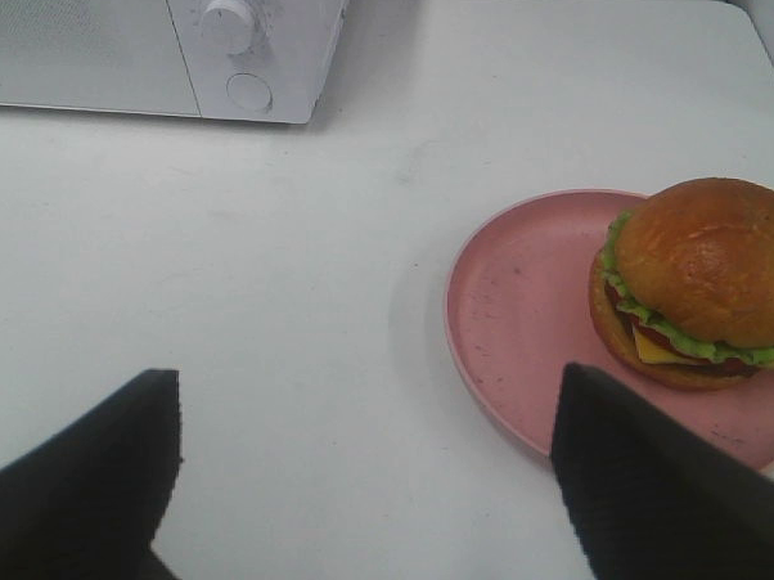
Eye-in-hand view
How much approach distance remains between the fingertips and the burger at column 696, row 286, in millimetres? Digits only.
185
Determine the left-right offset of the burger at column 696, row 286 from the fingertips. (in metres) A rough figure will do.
right 0.16
